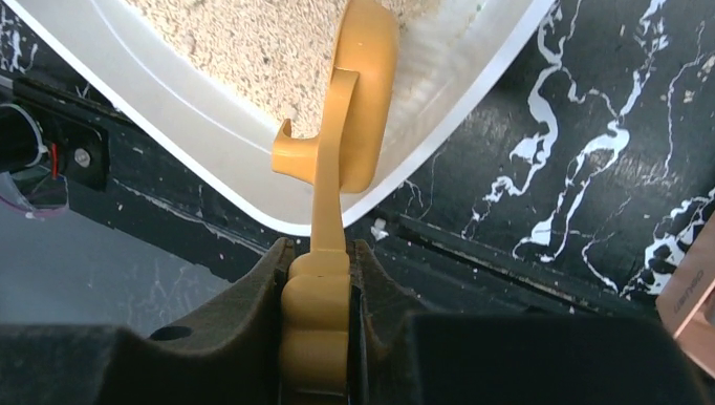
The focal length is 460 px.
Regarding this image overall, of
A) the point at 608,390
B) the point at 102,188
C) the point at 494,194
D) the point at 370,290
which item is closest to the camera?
the point at 608,390

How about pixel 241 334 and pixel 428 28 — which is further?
pixel 428 28

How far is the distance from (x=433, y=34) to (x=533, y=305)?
0.694 feet

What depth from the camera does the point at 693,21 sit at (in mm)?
248

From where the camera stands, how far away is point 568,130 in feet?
0.95

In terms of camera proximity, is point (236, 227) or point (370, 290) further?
point (236, 227)

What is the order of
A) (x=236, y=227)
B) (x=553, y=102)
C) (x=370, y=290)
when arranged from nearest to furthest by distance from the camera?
1. (x=370, y=290)
2. (x=553, y=102)
3. (x=236, y=227)

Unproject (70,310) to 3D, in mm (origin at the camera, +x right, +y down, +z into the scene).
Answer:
(-370, 138, 572)

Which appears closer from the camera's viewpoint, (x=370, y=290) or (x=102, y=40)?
(x=370, y=290)

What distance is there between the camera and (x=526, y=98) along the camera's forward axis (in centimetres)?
29.1

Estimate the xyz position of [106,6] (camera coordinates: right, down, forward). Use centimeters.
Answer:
(-20.6, -16.0, 36.1)

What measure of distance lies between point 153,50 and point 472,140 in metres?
0.26

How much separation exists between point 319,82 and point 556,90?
0.16m

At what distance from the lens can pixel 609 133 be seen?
11.14 inches

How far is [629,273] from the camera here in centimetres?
31.1

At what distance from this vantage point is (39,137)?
443mm

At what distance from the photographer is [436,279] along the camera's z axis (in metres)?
0.37

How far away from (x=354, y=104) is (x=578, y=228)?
0.651 ft

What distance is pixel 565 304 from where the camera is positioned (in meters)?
0.34

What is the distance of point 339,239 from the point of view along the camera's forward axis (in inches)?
5.02

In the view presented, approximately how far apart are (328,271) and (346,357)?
0.02 metres

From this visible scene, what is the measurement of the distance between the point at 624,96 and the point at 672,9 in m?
0.05

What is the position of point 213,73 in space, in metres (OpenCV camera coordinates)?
(-0.115, -0.102, 0.357)
